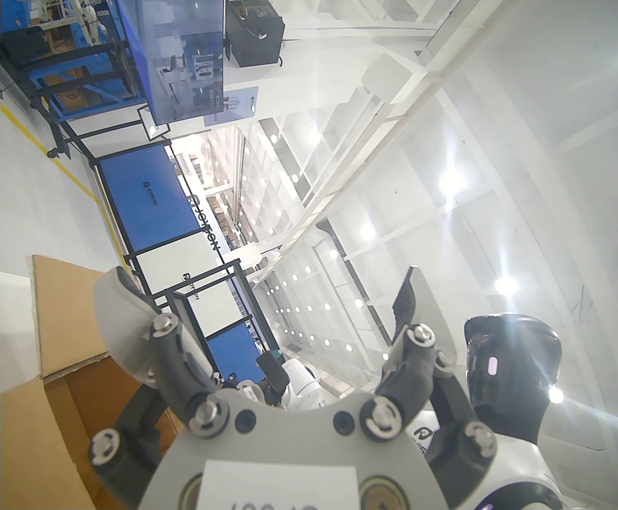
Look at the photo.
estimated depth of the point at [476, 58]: 3.5 metres
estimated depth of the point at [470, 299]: 4.4 metres
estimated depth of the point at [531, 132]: 3.4 metres
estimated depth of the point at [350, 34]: 3.2 metres
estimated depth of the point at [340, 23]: 3.2 metres
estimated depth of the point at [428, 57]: 3.7 metres
